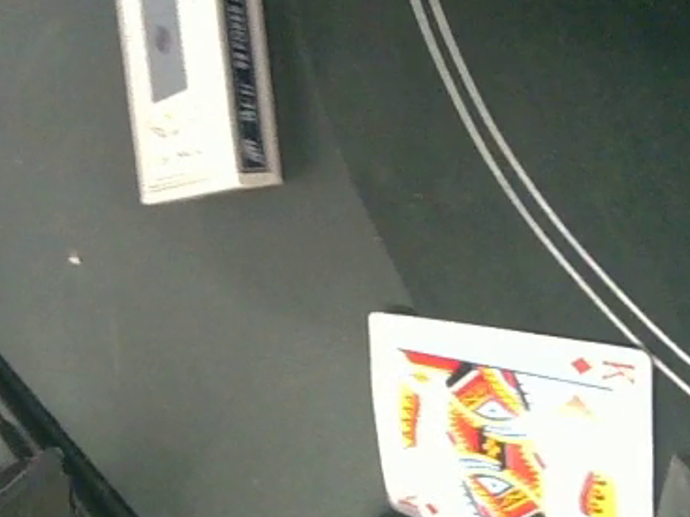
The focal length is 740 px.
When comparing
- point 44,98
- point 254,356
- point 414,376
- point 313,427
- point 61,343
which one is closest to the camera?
point 414,376

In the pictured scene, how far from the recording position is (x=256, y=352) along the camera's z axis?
0.883 feet

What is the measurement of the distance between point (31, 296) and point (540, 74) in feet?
1.219

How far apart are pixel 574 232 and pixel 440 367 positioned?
56 mm

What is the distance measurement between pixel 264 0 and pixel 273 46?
1.6cm

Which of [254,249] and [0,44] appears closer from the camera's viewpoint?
[254,249]

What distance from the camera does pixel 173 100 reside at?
0.254 metres

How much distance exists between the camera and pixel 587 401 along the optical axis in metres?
0.167

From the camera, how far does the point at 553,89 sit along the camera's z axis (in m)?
0.164

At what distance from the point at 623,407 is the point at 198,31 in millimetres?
170

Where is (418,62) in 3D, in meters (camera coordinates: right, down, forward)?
(0.019, -0.051, 0.193)

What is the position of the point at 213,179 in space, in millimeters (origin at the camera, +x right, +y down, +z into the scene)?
(-43, -26, 242)

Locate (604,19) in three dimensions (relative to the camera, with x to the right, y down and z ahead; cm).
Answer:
(5.4, -5.0, 15.2)

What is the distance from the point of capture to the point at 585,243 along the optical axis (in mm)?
163

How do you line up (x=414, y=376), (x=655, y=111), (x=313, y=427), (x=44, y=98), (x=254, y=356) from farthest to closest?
1. (x=44, y=98)
2. (x=254, y=356)
3. (x=313, y=427)
4. (x=414, y=376)
5. (x=655, y=111)

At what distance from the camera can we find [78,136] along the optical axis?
1.202 ft

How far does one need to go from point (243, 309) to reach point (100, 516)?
192 mm

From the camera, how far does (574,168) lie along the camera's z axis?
0.534 ft

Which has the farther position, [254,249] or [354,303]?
[254,249]

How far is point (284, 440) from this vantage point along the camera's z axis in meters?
0.263

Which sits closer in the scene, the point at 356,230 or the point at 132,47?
the point at 356,230

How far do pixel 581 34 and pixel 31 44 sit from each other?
1.096ft

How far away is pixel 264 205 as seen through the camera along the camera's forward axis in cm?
25.4
